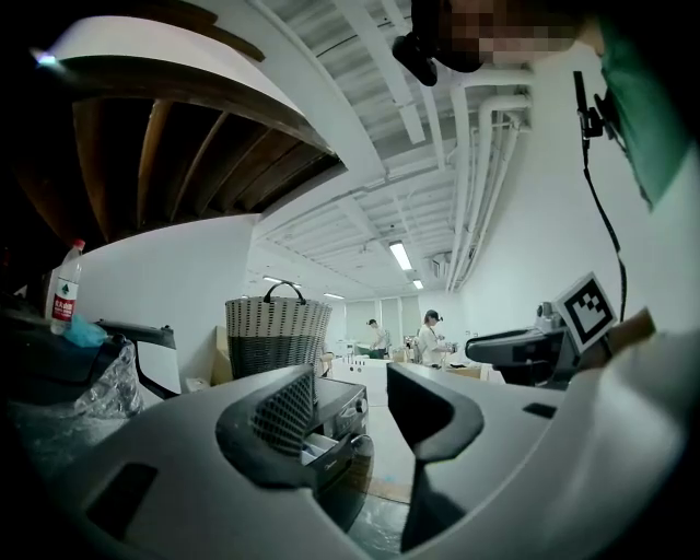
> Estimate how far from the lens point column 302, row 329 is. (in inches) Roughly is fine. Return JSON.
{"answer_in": 22}
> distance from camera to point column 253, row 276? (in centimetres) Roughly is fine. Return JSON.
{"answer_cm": 392}
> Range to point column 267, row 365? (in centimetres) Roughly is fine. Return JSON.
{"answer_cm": 49}
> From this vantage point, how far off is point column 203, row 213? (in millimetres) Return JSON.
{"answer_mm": 1249}
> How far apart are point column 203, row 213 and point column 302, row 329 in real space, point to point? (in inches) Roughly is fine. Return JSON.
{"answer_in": 65}
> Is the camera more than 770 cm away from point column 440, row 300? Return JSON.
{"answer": false}
